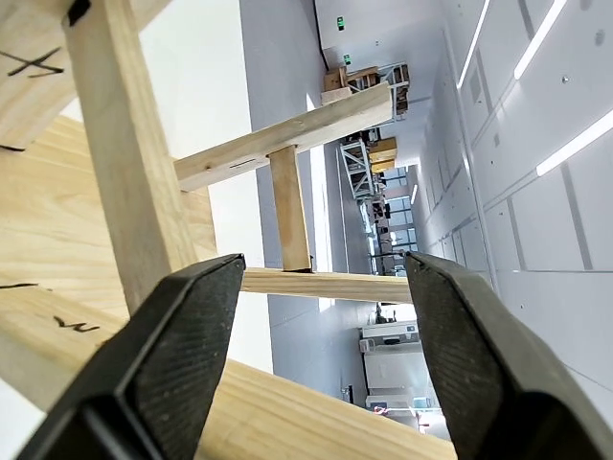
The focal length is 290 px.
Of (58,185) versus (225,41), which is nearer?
(58,185)

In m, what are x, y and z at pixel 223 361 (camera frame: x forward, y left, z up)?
(0.088, 0.029, -0.036)

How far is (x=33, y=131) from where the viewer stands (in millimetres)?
174

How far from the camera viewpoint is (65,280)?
0.19 metres

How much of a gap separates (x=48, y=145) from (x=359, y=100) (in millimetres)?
214

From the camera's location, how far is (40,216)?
0.18 meters

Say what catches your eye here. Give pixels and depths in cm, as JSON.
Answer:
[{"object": "crossbar", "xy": [326, 284], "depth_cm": 23.8}]

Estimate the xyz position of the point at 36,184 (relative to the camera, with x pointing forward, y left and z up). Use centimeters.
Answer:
(18.0, 17.5, 3.7)

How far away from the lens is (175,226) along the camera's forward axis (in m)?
0.10

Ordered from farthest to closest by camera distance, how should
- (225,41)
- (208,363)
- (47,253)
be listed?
(225,41)
(47,253)
(208,363)

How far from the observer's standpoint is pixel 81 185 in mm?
207

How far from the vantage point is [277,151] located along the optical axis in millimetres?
251

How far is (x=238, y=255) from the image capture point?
0.324 feet

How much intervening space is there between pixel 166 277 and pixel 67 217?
0.18 m

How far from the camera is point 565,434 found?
48mm

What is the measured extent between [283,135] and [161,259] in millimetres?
170

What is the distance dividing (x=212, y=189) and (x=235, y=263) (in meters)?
0.29
